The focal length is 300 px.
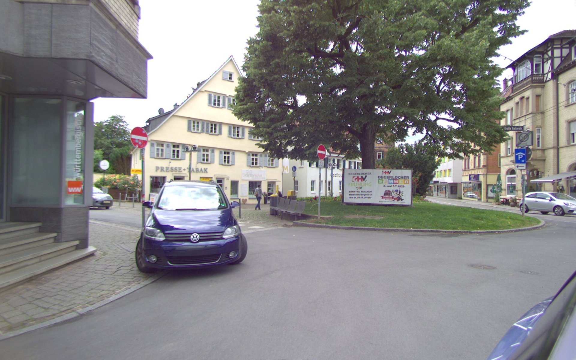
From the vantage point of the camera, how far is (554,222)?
38.5ft

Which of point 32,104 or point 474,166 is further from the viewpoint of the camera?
point 474,166

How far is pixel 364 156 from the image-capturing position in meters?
16.6

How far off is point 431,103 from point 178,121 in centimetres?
2049

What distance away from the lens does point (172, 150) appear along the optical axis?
28077 mm

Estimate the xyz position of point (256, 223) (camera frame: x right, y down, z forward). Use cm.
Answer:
(-111, 182, 1206)

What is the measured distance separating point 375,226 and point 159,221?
736 cm

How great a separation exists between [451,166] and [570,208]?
4690 cm

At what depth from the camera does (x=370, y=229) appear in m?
10.1

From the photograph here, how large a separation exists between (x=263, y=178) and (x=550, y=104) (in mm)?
27134

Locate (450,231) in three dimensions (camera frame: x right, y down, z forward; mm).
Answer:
(5277, 1671, 9473)

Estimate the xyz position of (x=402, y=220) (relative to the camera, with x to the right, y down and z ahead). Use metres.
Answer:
(4.28, 1.51, 10.74)

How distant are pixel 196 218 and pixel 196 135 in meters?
22.5

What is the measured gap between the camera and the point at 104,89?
557 cm

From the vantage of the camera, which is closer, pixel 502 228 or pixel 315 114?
pixel 502 228

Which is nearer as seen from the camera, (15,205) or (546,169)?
(15,205)

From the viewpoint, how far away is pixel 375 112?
1218 cm

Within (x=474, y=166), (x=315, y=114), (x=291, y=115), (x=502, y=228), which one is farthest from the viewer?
(x=474, y=166)

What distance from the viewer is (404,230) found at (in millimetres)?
9716

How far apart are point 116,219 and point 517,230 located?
587 inches

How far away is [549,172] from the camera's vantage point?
2714 centimetres

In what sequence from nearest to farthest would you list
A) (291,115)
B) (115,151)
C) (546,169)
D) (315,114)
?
1. (315,114)
2. (291,115)
3. (546,169)
4. (115,151)

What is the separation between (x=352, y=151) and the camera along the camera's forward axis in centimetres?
2045
